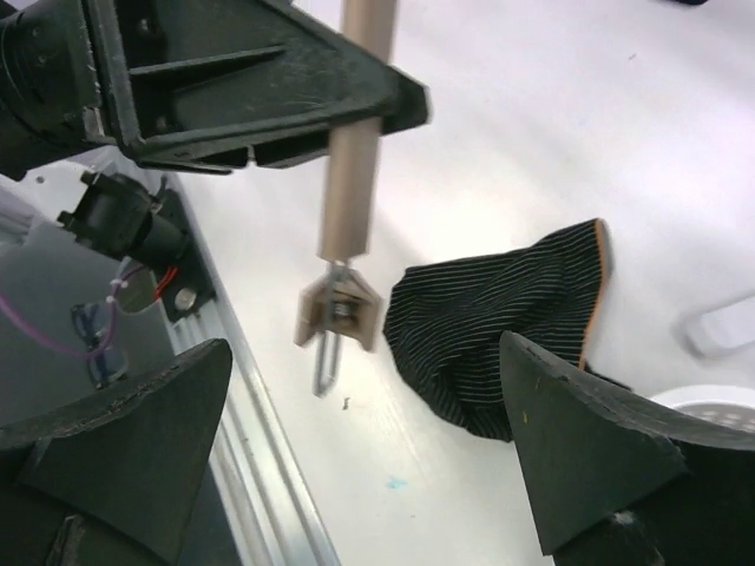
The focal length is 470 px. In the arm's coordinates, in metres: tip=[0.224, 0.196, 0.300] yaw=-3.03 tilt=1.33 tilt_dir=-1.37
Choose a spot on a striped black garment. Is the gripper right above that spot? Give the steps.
Striped black garment: pixel (452, 309)
Where the gripper would land: (487, 439)
Offset right in the picture ≈ -0.015 m
Offset up in the picture ≈ 0.104 m
Picture right, in the arm's axes = (cos(yaw), sin(yaw)) = (cos(-3.03), sin(-3.03)) = (-0.994, -0.111)
Picture up, in the arm's axes = (-sin(yaw), cos(yaw)) = (0.111, -0.994)
Move = offset right × picture right + offset up × picture up = -0.015 × (-0.994, -0.111) + 0.104 × (0.111, -0.994) = (0.026, -0.102) m
New position = tip + move = (0.224, 0.196) + (0.026, -0.102) = (0.250, 0.094) m
Distance to move = √(0.026² + (-0.102)²) = 0.105 m
Lined up (within 0.02 m)? 0.105 ≥ 0.02, so no
